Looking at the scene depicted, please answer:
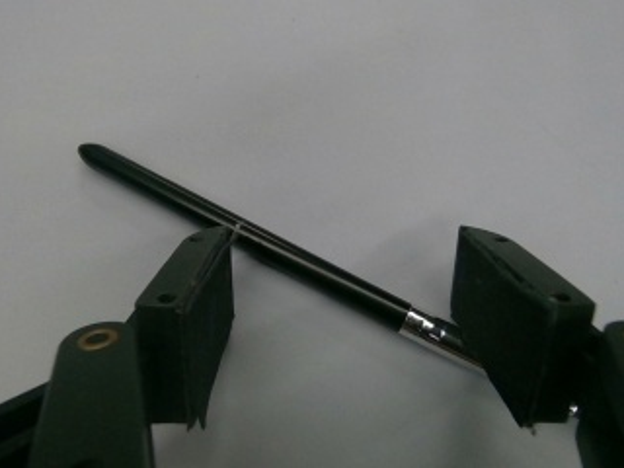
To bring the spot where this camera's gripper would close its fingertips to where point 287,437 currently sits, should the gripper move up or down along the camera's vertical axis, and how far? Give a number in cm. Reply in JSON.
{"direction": "down", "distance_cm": 3.8}

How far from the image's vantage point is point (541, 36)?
0.486ft

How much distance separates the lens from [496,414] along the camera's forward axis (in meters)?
0.098

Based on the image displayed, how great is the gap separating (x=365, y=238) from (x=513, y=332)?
0.049 m

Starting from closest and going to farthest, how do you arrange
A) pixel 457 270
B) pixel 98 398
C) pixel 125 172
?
1. pixel 98 398
2. pixel 457 270
3. pixel 125 172

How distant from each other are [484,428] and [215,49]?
0.137 meters

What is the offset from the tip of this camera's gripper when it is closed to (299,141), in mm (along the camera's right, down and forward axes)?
(-10, -35, 15)

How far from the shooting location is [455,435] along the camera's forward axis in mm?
96

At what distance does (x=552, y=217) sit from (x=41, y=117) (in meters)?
0.156

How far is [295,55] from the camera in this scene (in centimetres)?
14.3

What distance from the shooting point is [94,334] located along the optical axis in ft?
0.203

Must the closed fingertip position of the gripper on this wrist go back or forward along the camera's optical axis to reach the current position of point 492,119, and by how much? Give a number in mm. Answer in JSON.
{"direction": "forward", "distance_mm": 19}

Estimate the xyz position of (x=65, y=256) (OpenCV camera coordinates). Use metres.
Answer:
(-0.067, 0.006, 0.112)

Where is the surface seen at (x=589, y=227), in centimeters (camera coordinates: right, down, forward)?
(7.7, -0.2, 11.8)

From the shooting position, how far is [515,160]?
0.127 m

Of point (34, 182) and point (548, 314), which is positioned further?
point (34, 182)

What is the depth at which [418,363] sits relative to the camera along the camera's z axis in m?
0.102

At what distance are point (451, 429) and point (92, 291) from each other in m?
0.094

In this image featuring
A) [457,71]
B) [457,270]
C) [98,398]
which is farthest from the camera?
[457,71]

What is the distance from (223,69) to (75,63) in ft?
0.167

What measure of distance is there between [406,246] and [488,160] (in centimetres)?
3.9

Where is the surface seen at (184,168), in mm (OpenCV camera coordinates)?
(-38, -19, 124)

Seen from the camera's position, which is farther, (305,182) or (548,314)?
(305,182)

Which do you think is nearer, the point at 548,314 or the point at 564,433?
the point at 548,314

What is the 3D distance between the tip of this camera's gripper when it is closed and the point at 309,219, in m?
0.014

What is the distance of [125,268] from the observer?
11.1cm

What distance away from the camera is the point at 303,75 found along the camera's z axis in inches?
5.49
